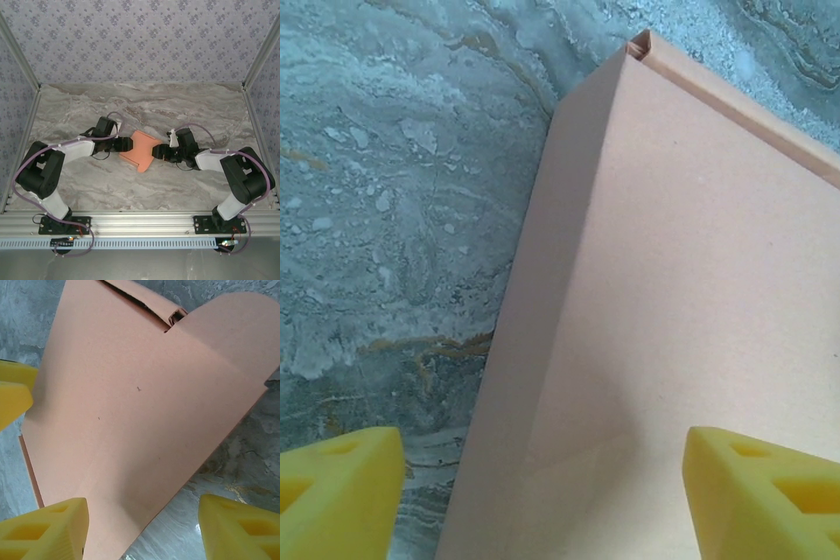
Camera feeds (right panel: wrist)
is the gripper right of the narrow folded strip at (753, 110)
no
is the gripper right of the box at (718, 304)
no
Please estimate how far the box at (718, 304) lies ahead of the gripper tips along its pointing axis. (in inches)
around 1.2 in
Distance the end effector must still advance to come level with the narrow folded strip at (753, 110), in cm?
around 5.9 cm
